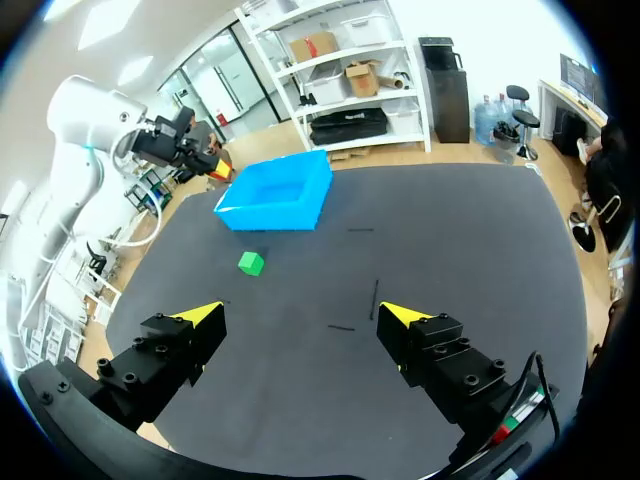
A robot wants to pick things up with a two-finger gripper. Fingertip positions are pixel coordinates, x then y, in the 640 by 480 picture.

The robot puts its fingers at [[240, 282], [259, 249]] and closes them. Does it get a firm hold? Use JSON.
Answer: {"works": true}

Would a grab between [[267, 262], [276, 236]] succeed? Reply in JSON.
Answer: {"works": false, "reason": "slips"}

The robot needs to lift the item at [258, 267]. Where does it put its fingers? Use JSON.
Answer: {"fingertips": [[235, 271], [274, 263]]}

